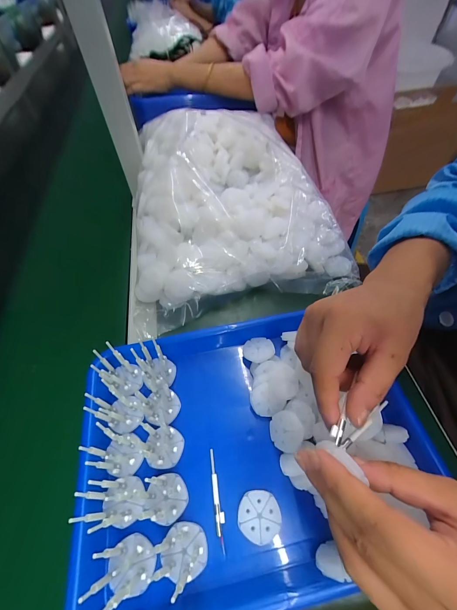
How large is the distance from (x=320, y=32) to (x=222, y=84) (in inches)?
8.85

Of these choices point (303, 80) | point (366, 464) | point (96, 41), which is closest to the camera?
point (366, 464)

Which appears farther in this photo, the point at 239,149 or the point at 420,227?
the point at 239,149

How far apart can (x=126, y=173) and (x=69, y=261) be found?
25.2 centimetres

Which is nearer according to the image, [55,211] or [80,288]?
[55,211]

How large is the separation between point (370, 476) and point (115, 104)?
0.53 meters

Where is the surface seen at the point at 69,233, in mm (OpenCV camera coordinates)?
(-338, -153, 583)

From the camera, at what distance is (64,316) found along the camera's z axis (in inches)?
24.62

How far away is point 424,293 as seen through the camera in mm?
234

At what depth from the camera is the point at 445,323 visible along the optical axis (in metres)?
0.35

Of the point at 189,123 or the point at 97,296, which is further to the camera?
the point at 97,296

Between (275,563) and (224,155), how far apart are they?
579mm

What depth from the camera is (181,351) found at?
13.19 inches

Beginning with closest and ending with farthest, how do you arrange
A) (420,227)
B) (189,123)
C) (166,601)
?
(166,601) < (420,227) < (189,123)

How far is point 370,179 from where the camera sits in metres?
0.83

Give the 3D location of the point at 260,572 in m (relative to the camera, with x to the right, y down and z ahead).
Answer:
(0.027, 0.226, 0.232)

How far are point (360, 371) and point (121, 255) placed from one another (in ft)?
1.76

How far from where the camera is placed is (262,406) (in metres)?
0.29

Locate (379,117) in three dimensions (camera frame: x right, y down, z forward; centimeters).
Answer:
(40.9, -50.8, 74.3)

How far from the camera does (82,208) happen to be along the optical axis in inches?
21.94

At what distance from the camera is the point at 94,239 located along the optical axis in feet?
1.96

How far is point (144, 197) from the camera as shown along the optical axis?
42.9cm

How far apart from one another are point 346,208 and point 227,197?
1.893 feet
